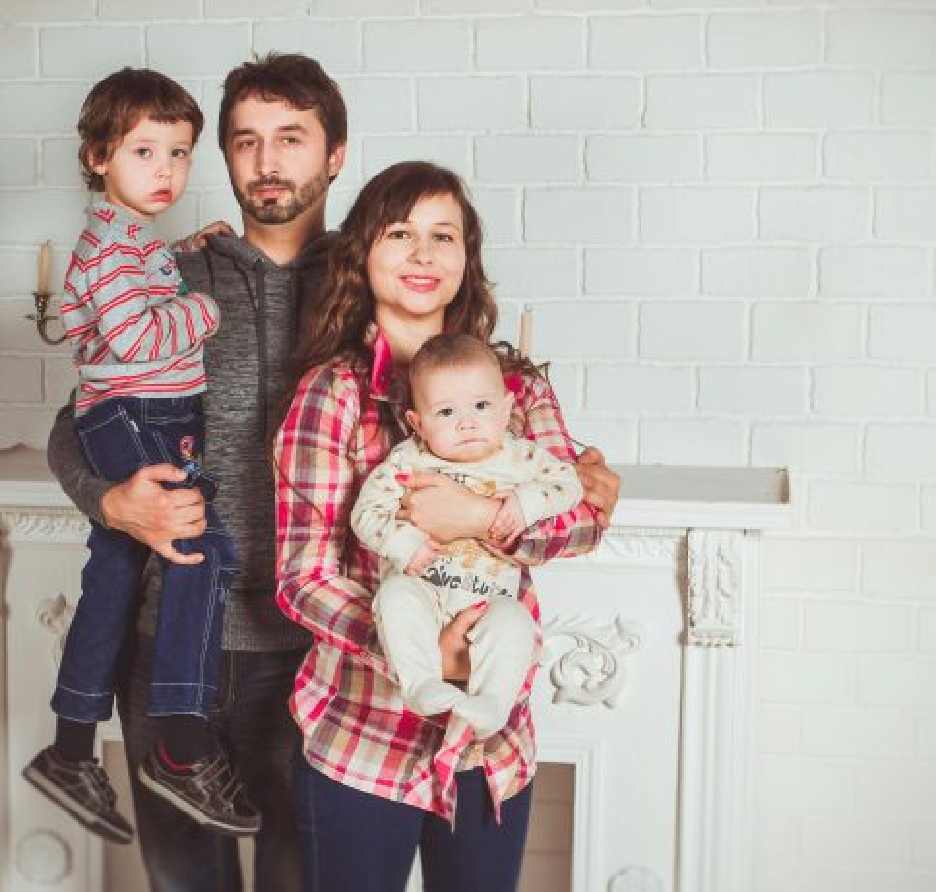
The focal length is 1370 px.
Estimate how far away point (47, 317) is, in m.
2.262
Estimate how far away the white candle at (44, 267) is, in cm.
222.5
